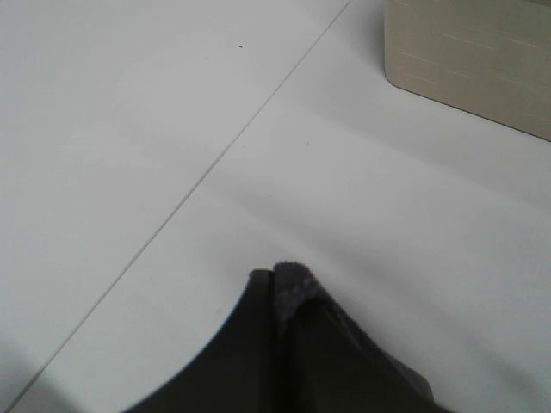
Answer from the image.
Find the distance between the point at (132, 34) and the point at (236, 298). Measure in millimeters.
They're about 452 mm apart.
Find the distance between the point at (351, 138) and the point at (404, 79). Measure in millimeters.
They're about 95 mm apart.
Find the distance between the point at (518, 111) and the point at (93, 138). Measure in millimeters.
They're about 532 mm apart.
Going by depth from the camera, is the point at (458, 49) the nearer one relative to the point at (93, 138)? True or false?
true
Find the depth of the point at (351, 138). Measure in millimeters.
Close to 525 mm.
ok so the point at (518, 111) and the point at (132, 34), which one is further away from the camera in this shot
The point at (132, 34) sits farther back.
